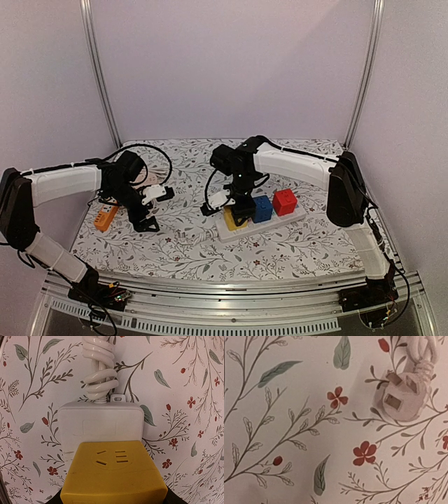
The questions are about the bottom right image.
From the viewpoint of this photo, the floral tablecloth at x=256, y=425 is 5.8 inches away.
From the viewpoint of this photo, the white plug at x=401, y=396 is 5.5 inches away.
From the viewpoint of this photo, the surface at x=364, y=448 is 6.3 inches away.
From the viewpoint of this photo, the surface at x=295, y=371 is 5.8 inches away.
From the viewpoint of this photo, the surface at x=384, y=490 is 6.5 inches away.
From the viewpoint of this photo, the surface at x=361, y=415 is 6.2 inches away.
